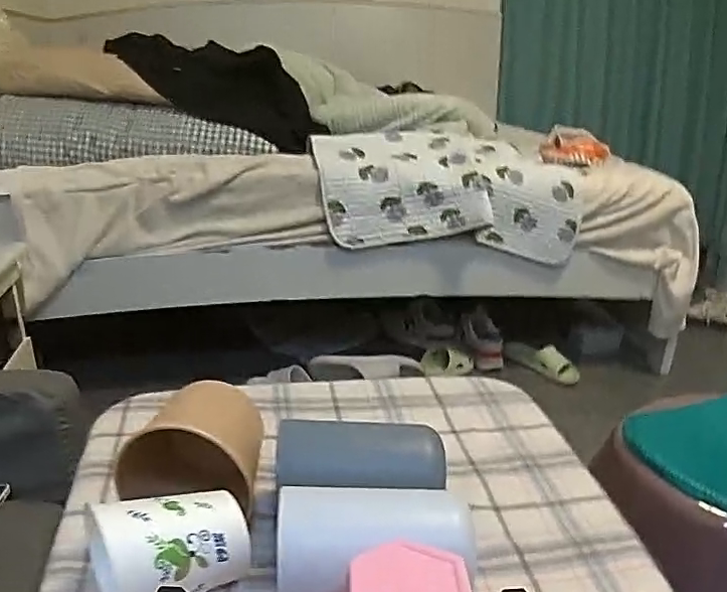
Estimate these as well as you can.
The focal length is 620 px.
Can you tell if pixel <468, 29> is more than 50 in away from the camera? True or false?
true
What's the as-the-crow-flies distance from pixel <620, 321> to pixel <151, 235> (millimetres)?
About 1484 mm apart.
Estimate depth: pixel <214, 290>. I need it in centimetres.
The depth is 144.2 cm.
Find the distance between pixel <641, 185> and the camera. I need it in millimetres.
Looks like 1596 mm.
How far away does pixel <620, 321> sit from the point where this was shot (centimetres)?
Roughly 196.8 cm.
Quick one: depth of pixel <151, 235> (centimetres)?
139.4 cm from the camera.
